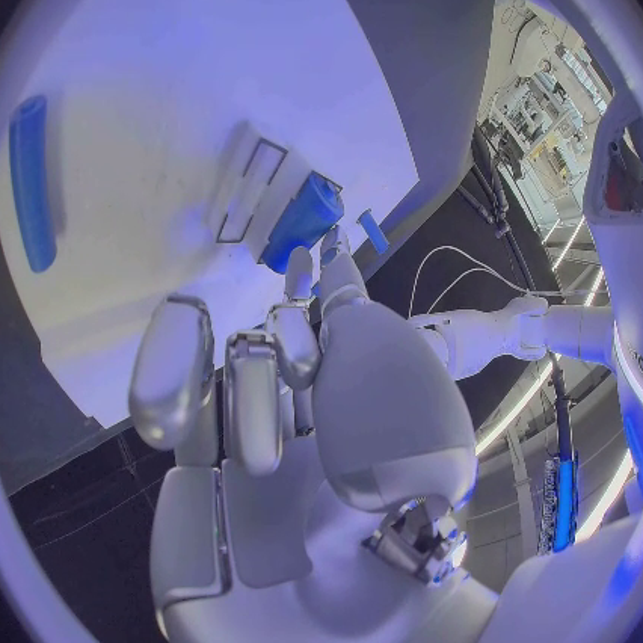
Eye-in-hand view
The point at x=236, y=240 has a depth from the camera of 117 millimeters.
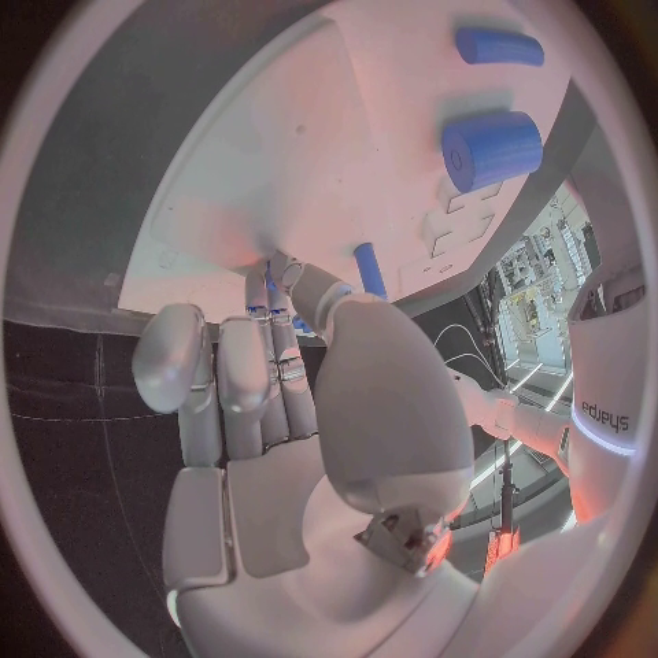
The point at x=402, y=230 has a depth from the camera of 155 millimeters.
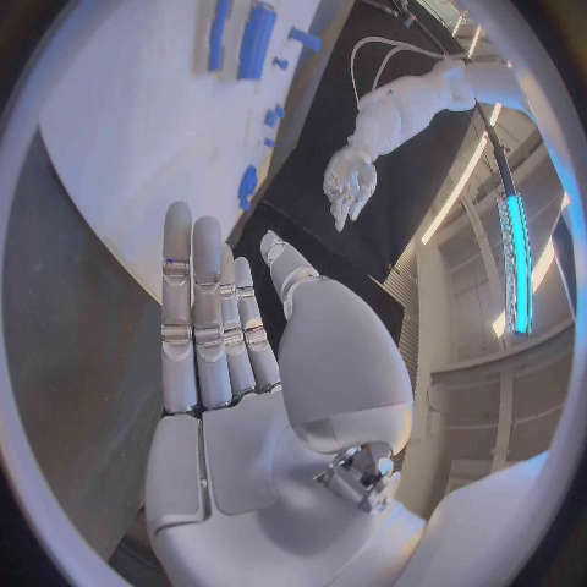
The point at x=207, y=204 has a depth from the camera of 181 millimeters.
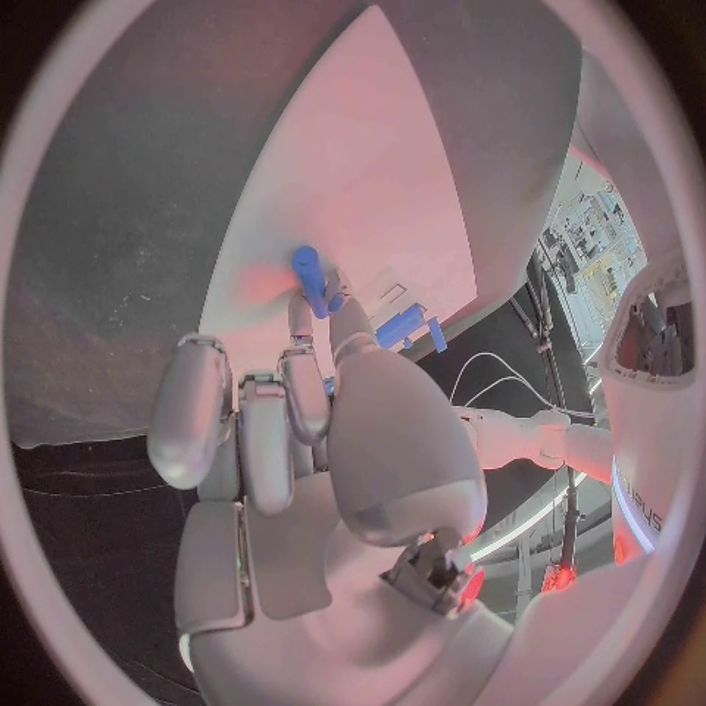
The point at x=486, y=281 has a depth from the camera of 279 millimeters.
